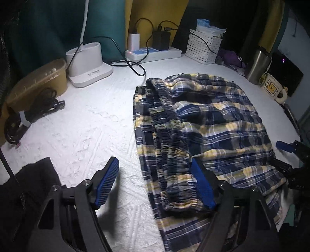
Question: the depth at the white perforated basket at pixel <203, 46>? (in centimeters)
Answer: About 30.9 centimeters

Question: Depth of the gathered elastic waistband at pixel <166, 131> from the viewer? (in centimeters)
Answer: About 10.9 centimeters

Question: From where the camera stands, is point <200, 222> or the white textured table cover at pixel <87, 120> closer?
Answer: Point <200, 222>

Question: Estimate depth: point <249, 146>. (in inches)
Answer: About 5.1 inches

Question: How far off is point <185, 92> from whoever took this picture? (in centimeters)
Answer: About 13.3 centimeters

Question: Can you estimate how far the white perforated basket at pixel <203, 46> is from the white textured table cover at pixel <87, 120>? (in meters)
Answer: About 0.405 meters

